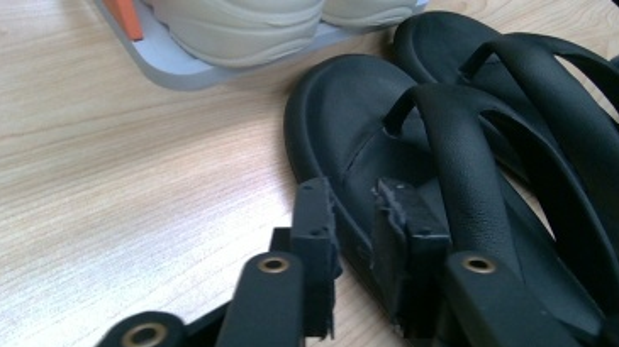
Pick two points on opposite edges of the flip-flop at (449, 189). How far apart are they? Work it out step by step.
Real size: about 15.7 cm
Opposite edges: (288, 154), (598, 222)
Apparent size = sqrt((598 - 288)^2 + (222 - 154)^2) = 317 px
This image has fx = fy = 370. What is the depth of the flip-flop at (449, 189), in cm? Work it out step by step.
Depth = focal length * real size / apparent size = 370 * 15.7 / 317 = 18.3 cm
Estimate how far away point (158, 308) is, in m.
0.15
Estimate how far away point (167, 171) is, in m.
0.18
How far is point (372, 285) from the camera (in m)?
0.17
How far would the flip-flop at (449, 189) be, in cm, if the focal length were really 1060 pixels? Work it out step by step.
Depth = focal length * real size / apparent size = 1060 * 15.7 / 317 = 52.5 cm
